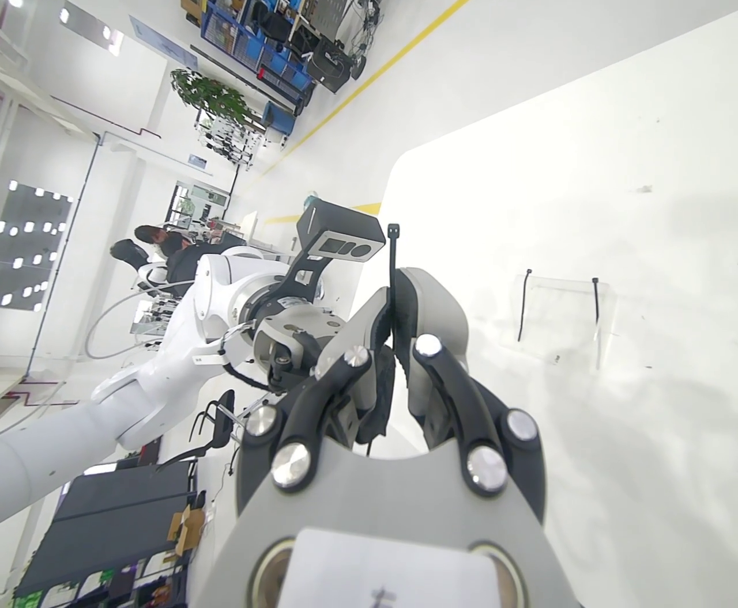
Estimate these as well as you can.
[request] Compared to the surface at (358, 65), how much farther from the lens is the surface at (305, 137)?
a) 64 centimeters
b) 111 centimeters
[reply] b)
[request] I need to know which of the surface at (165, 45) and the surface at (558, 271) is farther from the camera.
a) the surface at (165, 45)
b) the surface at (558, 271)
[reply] a)
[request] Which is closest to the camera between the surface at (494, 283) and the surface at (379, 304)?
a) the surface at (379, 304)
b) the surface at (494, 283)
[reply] a)
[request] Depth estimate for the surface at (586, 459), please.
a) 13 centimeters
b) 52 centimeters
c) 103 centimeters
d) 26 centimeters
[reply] d)
